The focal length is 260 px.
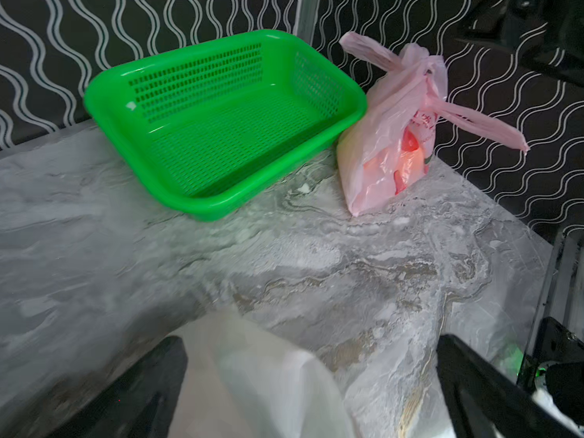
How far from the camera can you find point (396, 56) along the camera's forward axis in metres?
0.44

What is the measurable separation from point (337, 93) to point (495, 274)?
410mm

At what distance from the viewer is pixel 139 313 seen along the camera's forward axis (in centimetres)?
32.9

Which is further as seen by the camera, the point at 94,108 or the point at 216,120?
the point at 216,120

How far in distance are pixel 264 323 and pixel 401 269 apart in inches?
8.66

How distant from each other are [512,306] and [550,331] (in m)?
0.05

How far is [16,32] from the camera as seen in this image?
0.36 m

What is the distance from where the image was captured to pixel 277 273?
372 millimetres

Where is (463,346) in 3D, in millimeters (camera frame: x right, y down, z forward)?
(54, 38, 80)

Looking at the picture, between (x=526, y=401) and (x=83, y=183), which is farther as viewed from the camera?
(x=83, y=183)

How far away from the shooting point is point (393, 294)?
1.240 feet

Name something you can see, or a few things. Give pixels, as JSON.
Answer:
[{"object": "pink film", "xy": [407, 164]}]

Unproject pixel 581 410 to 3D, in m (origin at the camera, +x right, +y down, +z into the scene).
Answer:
(0.331, 0.205, 0.284)

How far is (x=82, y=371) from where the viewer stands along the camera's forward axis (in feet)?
0.98

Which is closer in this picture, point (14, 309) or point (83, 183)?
point (14, 309)

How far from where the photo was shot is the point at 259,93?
21.57 inches

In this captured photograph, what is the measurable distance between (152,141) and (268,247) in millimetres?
257

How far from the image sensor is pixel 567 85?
1.218 feet
